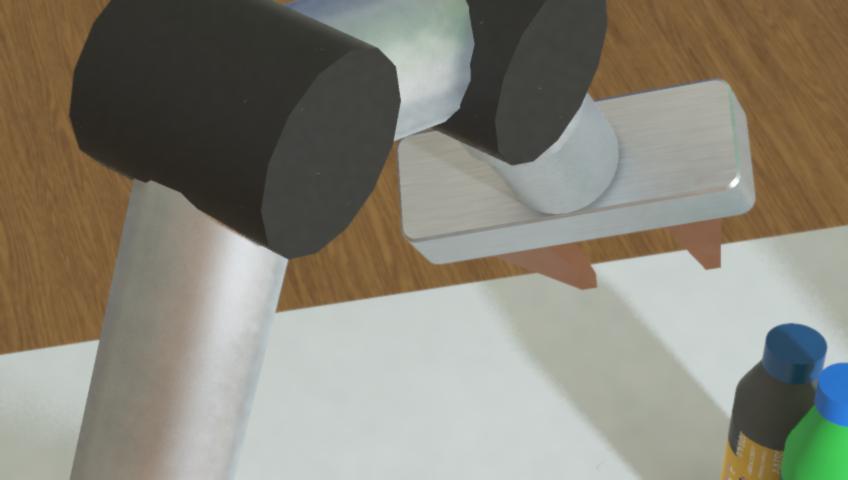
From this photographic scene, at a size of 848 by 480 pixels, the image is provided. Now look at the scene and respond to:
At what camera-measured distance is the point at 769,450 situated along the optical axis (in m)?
1.194

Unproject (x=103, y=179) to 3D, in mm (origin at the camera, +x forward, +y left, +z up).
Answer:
(2933, 385, 73)

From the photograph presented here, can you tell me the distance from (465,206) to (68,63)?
85.42 inches

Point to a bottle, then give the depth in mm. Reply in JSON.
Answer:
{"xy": [773, 402], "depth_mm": 1183}

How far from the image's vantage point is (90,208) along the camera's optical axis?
9.477ft

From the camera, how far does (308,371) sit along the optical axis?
1327 mm

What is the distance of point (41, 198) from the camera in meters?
2.899

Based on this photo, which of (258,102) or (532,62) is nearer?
(258,102)

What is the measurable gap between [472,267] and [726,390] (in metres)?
1.510

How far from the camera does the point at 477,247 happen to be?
3.353 ft

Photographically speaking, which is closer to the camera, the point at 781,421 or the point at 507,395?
the point at 781,421

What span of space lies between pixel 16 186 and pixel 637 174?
6.596ft

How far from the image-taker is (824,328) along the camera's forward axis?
1.374m

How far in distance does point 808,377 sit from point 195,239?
1.604 feet

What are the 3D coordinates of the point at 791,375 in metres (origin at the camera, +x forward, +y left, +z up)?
(1.174, -0.177, -0.065)

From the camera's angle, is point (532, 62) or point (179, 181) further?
point (532, 62)

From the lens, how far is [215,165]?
0.742 meters

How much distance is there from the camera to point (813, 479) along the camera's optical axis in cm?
113.2
